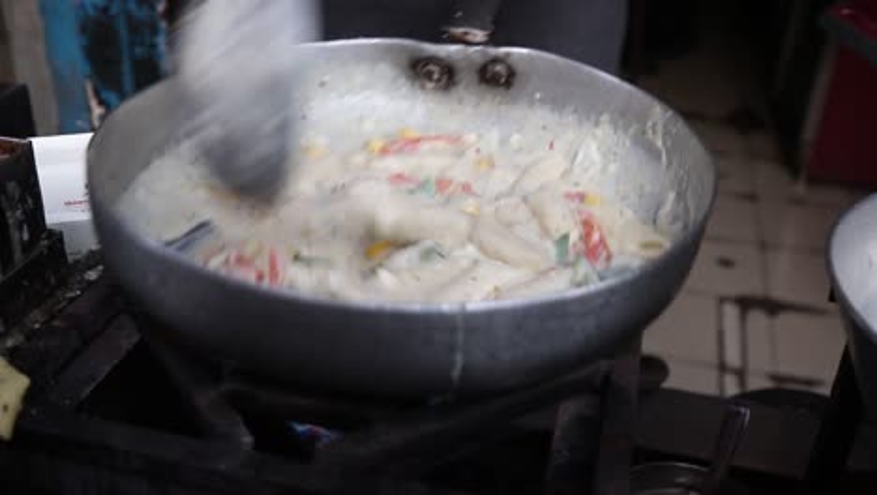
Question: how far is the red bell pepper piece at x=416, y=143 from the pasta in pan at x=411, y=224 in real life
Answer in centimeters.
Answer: 10.8 cm

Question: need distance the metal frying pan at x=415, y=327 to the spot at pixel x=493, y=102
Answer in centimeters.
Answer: 27.1 cm

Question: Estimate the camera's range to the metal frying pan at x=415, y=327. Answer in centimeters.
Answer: 61.5 cm

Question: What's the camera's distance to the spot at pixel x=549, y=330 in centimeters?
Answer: 63.1 cm

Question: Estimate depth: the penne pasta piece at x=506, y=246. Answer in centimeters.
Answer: 74.3 cm

